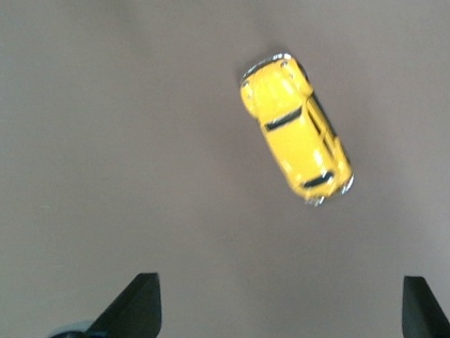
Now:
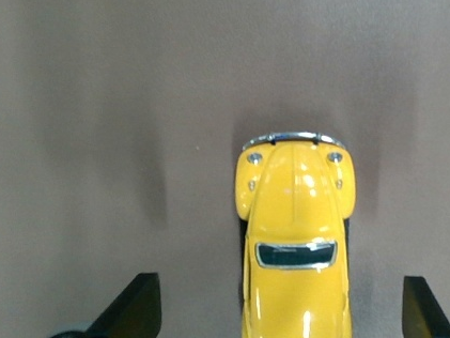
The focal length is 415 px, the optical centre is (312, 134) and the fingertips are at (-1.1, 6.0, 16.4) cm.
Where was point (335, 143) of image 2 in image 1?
[283, 57]
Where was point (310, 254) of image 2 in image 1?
[290, 116]
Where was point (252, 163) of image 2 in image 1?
[245, 86]
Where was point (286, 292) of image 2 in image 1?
[288, 141]
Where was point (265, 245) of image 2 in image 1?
[267, 121]
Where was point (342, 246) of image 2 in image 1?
[307, 106]
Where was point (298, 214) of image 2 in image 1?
[276, 98]
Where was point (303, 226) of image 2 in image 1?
[282, 105]
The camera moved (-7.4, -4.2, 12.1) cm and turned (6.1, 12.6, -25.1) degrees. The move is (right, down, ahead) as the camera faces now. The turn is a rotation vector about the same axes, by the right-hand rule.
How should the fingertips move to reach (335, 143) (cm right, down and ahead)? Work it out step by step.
Same point in image 1: (283, 57)
Lens distortion: small
With the camera's turn undone = (283, 57) rotated by (-6.1, -12.6, 25.1) degrees = (220, 74)
Shift in x = 220 - 335 = -115 px
Pixels from centre = 220 - 312 = -92 px
Depth = (focal length · move right - pixels from centre · move ahead) / shift = (415 · (-7.4) - (-92) · 12.1) / (-115) = (-3071 - (-1113.2)) / (-115) = -1957.8 / (-115) = 17.0 cm
Right of the camera = (x - centre x) · depth / focal length = (335 - 312) · 17.0 / 415 = 0.9 cm
Down from the camera = (y - centre y) · depth / focal length = (143 - 134) · 17.0 / 415 = 0.4 cm
From the fingertips = (right, down, depth) - fingertips = (0.9, 0.4, 17.0) - (-1.1, 6.0, 16.4) = (2.0, -5.6, 0.6) cm
If I closed now, would that point be between the fingertips? no
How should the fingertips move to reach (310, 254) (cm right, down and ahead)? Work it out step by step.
Same point in image 1: (290, 116)
Lens distortion: small
With the camera's turn undone = (290, 116) rotated by (-6.1, -12.6, 25.1) degrees = (199, 131)
Shift in y = 131 - 254 = -123 px
Pixels from centre = 131 - 134 = -3 px
Depth = (focal length · move down - pixels from centre · move ahead) / shift = (415 · (-4.2) - (-3) · 12.1) / (-123) = (-1743 - (-36.3)) / (-123) = -1706.7 / (-123) = 13.9 cm
Right of the camera = (x - centre x) · depth / focal length = (310 - 312) · 13.9 / 415 = -0.1 cm
Down from the camera = (y - centre y) · depth / focal length = (254 - 134) · 13.9 / 415 = 4.0 cm
From the fingertips = (right, down, depth) - fingertips = (-0.1, 4.0, 13.9) - (-1.1, 6.0, 16.4) = (1.0, -2.0, -2.5) cm
If I closed now, would that point be between the fingertips? no
